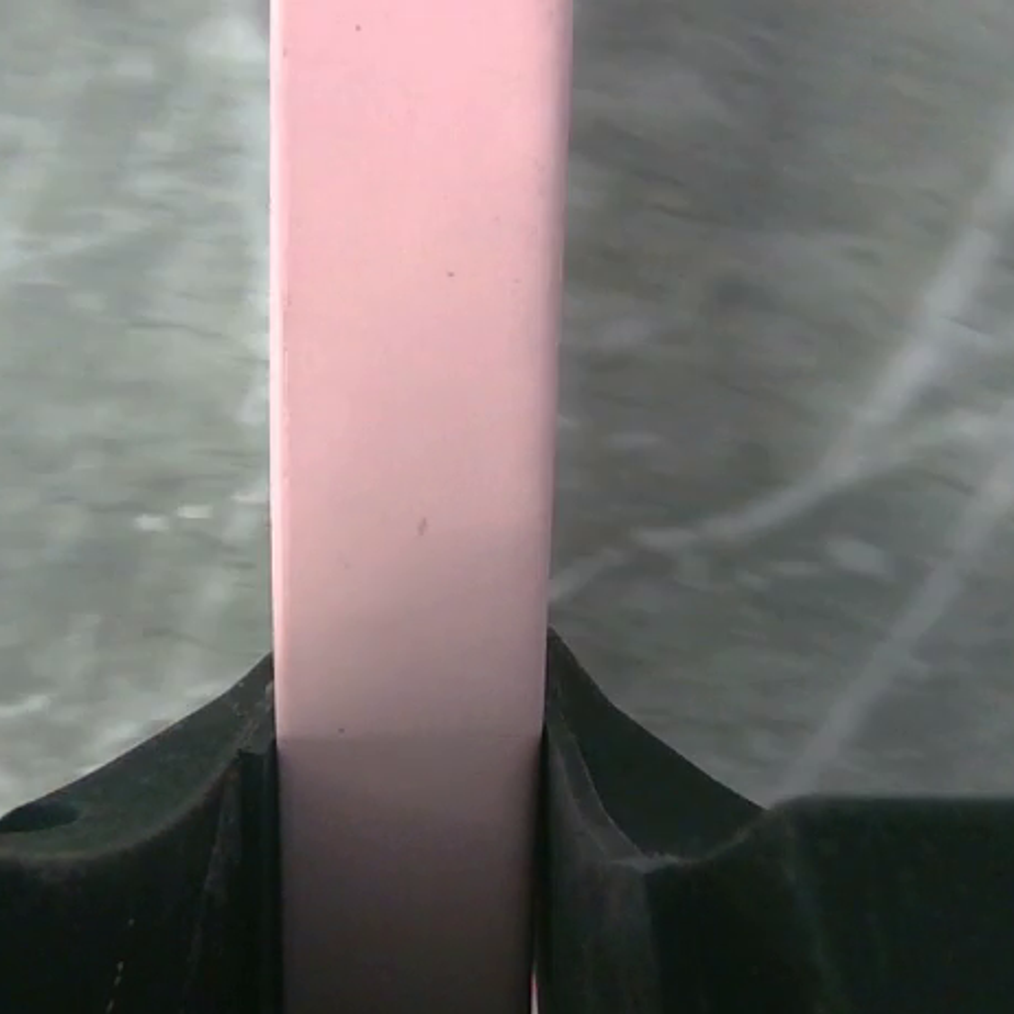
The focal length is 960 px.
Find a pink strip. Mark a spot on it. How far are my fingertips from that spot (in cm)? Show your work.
Where the fingertips would meet: at (430, 642), depth ≈ 14.9 cm
Pink strip: at (420, 86), depth ≈ 8.2 cm
Ahead = object depth − fingertip depth = 8.2 − 14.9 = -6.7 cm
Right of the fingertips ≈ 0.2 cm
Down from the fingertips ≈ -5.6 cm
Distance = √(ahead² + right² + down²) = √((-6.7)² + 0.2² + (-5.6)²) = 8.7 cm
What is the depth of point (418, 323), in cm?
8.5
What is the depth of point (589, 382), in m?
0.156
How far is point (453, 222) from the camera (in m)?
0.084
